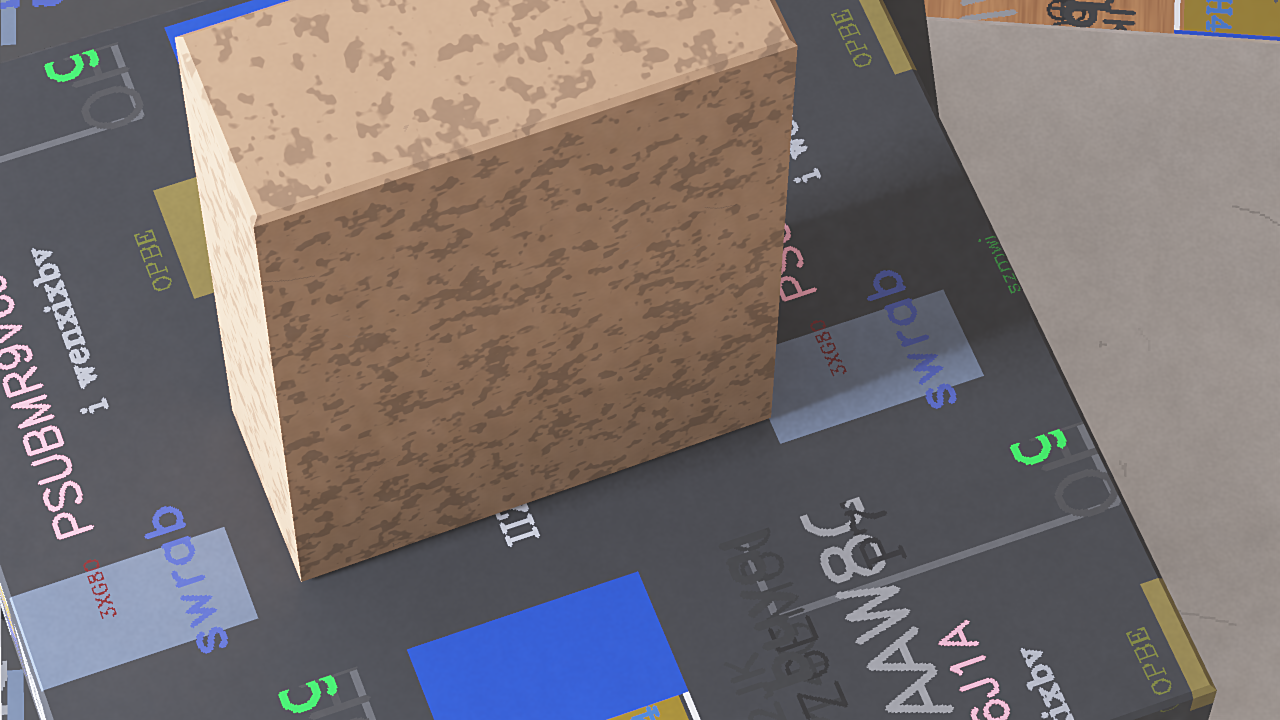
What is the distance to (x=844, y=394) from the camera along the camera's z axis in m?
0.613

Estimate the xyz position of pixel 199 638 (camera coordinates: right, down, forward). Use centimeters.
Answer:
(-5.9, 3.7, 59.4)

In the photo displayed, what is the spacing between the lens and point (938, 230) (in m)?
0.626

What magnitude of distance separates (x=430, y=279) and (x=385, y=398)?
2.7 centimetres

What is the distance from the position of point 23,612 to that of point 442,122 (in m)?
0.114

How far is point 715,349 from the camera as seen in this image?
0.586 metres

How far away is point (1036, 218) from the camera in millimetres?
702

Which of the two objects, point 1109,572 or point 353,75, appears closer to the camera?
point 353,75

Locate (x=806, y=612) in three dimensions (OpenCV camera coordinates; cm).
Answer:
(2.2, 3.4, 59.7)

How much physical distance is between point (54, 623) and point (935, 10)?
1.005m

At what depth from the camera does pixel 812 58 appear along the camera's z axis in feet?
2.098

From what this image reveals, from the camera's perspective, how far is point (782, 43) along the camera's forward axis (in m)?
0.527

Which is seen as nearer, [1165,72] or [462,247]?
[462,247]

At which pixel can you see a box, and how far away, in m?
(486,246), 0.540 m

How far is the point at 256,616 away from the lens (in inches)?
23.46

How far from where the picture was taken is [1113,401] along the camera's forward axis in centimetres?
68.7

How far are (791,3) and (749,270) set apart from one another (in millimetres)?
84
